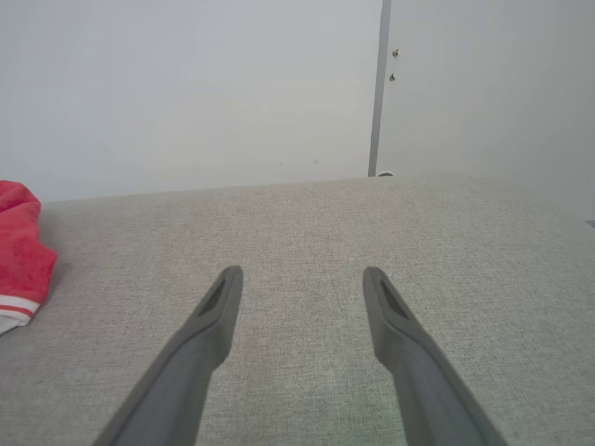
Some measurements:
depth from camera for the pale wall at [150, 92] About 47.1 centimeters.
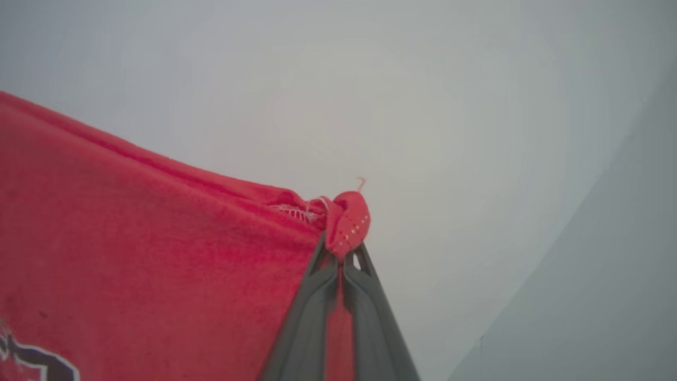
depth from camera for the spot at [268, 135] About 41.6 centimeters.
